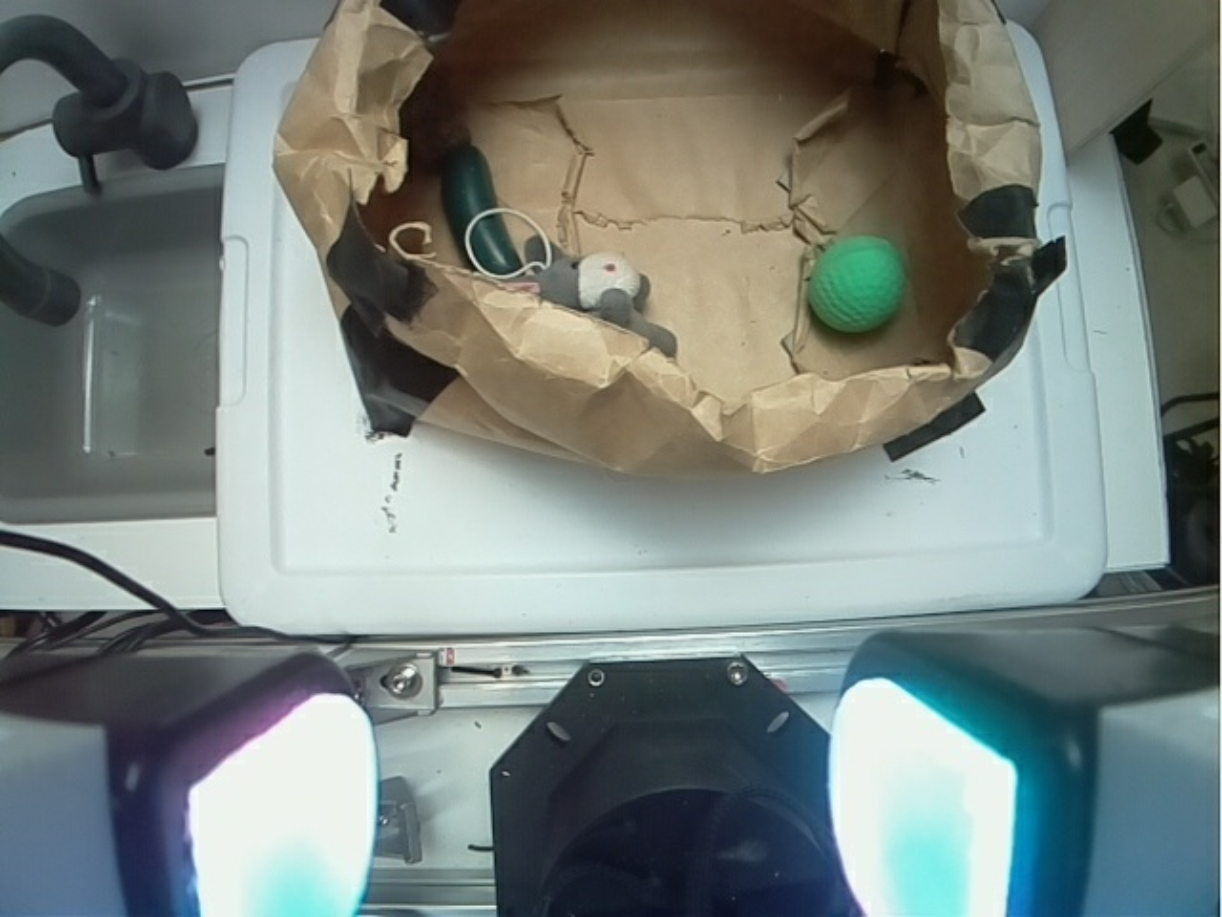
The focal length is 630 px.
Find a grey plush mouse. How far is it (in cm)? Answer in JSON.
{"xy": [594, 285], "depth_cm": 25.3}
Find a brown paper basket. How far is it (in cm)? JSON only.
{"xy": [802, 419], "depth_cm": 19.0}
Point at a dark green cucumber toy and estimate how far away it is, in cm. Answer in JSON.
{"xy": [476, 209], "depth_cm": 27.8}
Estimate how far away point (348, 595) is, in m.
0.292
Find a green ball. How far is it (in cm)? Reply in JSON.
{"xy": [856, 281], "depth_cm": 27.0}
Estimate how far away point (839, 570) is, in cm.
29.0
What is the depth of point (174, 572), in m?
0.307
